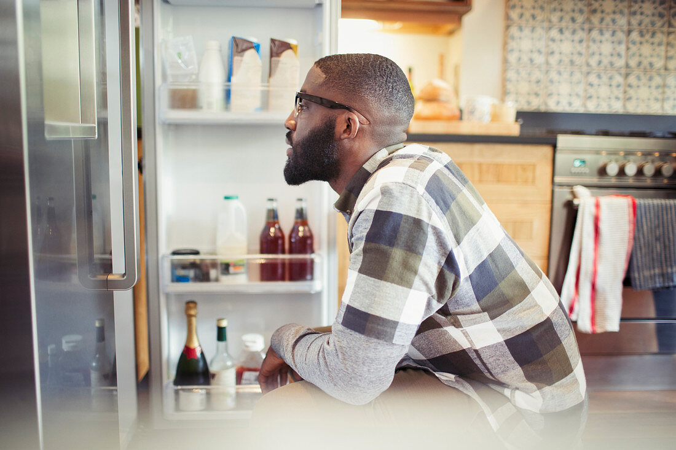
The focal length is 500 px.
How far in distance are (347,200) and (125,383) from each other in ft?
3.26

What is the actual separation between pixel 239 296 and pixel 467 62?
1812mm

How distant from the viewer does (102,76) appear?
2.73 feet

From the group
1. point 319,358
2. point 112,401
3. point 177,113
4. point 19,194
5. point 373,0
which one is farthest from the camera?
point 373,0

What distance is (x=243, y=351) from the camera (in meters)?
1.50

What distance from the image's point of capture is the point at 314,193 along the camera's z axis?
1.52 meters

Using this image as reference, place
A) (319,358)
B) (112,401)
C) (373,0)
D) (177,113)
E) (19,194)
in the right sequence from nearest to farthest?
(19,194) → (319,358) → (112,401) → (177,113) → (373,0)

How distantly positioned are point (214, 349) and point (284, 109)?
2.54 feet

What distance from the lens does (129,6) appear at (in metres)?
0.83

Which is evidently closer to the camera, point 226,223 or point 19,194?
point 19,194

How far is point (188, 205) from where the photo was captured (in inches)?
60.0

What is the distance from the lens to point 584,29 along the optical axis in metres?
2.66

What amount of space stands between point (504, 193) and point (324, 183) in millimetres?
738

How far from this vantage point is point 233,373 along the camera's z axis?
1433 millimetres

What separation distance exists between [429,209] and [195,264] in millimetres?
896

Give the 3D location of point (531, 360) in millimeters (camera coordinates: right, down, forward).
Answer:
(304, 213, 783)

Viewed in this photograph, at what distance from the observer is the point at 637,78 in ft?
8.86

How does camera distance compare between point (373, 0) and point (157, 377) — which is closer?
point (157, 377)

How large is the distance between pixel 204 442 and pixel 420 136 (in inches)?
47.2

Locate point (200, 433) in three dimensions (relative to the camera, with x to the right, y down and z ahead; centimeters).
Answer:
(-40, 60, 144)

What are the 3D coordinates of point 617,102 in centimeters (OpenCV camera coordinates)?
(152, -66, 271)

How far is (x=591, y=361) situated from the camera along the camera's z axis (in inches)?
72.2

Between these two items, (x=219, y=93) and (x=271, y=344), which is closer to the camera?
(x=271, y=344)
